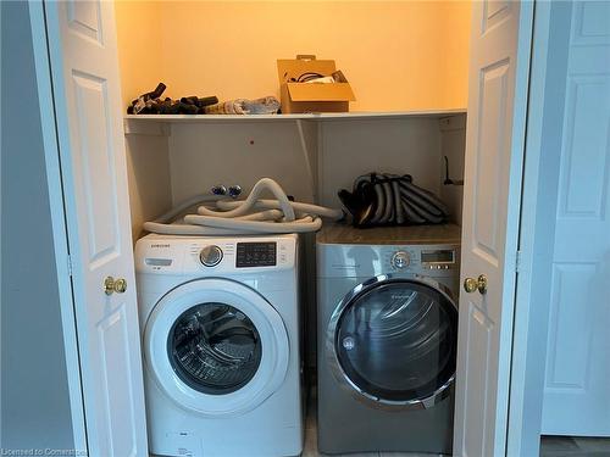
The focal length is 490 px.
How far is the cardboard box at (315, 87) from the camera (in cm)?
218.8
